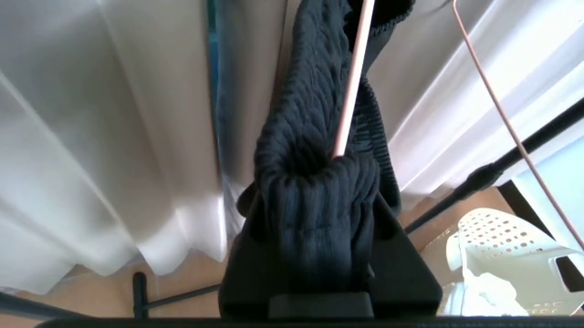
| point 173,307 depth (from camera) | 1.022 m. |
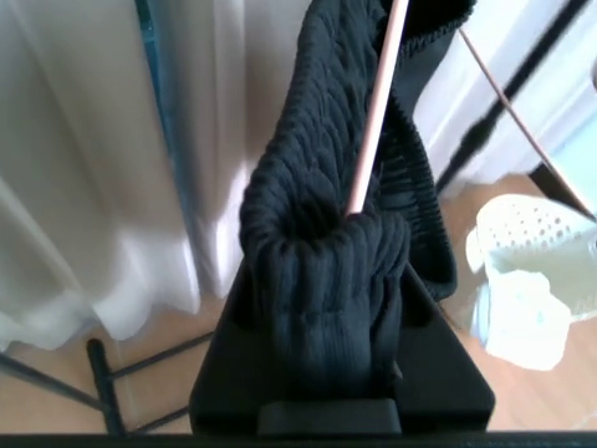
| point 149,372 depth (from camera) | 1.114 m. |
